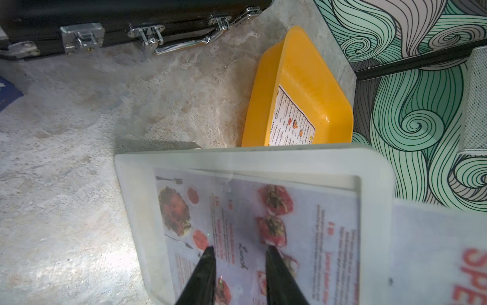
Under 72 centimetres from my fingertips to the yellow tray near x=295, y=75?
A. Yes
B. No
A
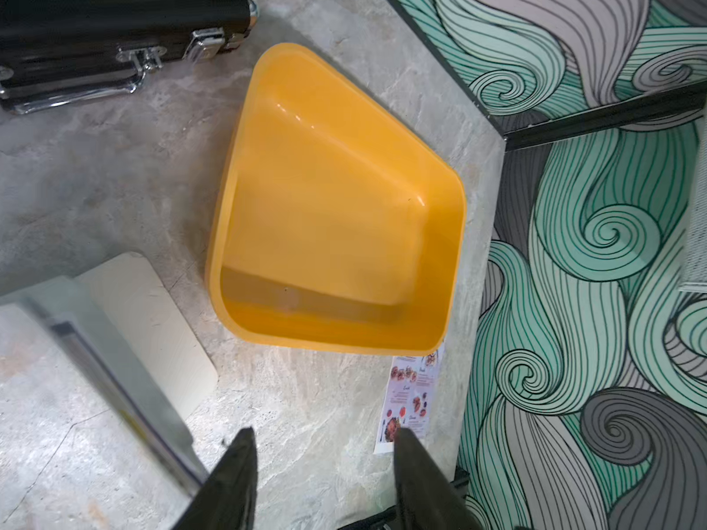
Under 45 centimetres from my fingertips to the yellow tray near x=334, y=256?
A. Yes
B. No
A
